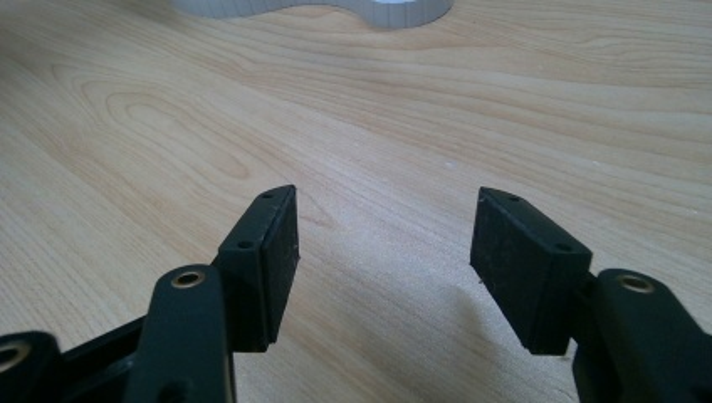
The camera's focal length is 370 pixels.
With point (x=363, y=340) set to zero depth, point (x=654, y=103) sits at 40 millimetres.
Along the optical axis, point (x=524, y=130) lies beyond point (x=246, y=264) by 84 millimetres.
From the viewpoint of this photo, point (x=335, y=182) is 152 millimetres away.
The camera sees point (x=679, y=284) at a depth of 110 millimetres.
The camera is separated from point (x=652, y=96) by 155 millimetres.
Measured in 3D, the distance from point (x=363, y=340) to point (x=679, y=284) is 97 millimetres.
